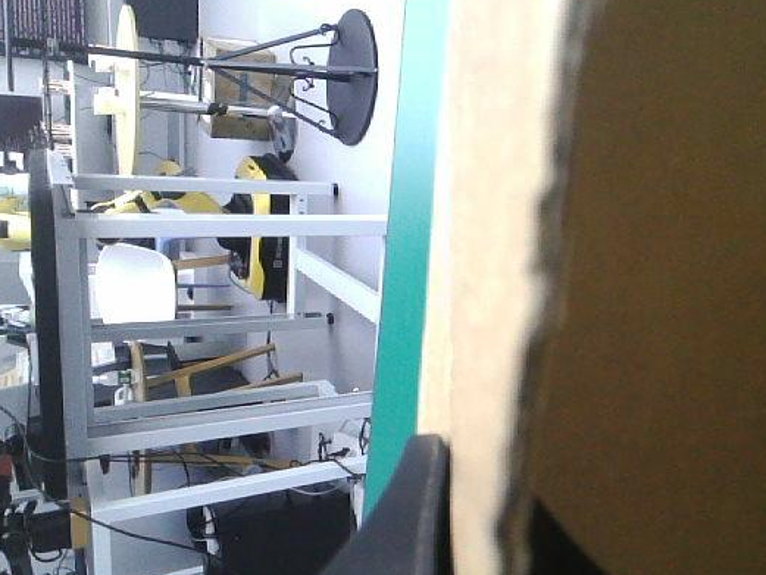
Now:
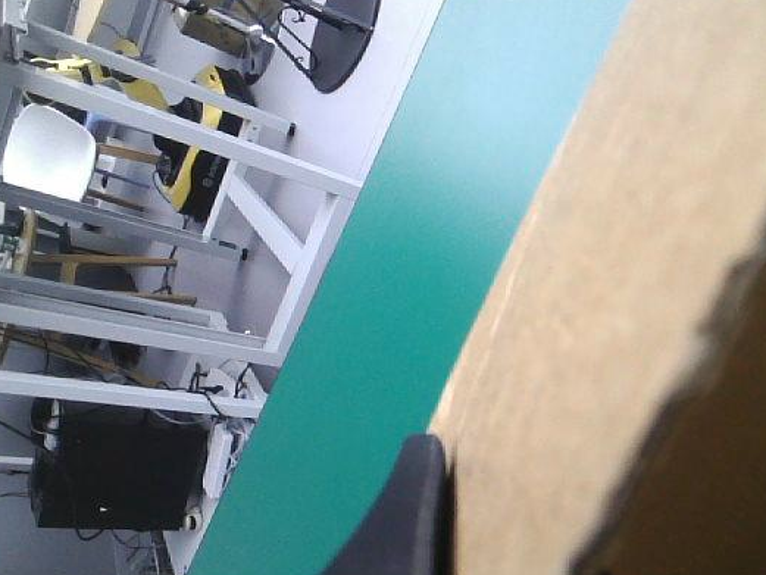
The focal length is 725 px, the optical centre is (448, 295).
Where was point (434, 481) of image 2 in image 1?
on the gripper
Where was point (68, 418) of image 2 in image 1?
[221, 519]
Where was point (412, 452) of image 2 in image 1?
on the gripper
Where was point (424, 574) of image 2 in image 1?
on the gripper
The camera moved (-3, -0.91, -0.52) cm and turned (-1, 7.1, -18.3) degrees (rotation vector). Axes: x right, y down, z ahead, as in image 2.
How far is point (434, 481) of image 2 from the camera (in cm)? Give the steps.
In image 1: it moves with the camera, so can't triangulate
Depth ≈ 9.8 cm
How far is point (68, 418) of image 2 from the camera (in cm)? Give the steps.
In image 1: (221, 519)
Lens distortion: small
Without the rotation = (221, 519) rotated by (1, -7.1, 18.3) degrees = (59, 416)
Disparity in x = 59 - 68 = -9 px, too small to triangulate
Depth ≈ 217.2 cm
